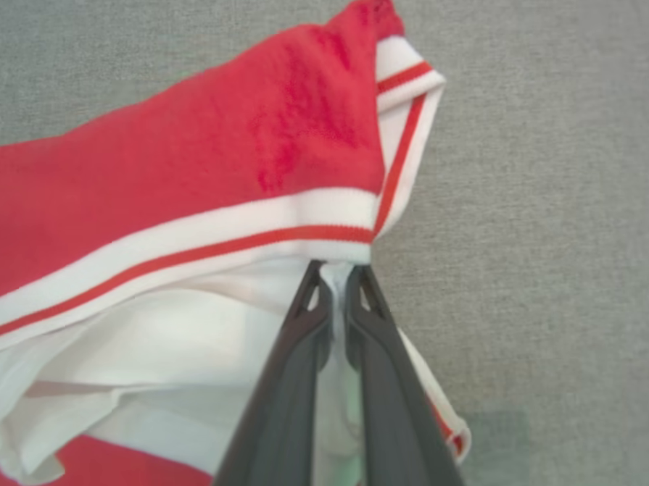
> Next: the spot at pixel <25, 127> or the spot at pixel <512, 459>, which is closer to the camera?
The spot at pixel <512, 459>
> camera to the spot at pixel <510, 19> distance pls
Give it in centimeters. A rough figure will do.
16 cm
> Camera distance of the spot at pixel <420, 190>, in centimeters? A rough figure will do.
15 cm
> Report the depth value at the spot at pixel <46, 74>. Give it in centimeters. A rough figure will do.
16 cm
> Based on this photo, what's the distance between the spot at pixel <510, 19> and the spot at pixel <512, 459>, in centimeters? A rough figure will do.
20 cm
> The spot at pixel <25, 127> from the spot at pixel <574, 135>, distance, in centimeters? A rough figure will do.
25 cm
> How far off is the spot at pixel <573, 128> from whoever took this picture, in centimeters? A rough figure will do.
15 cm
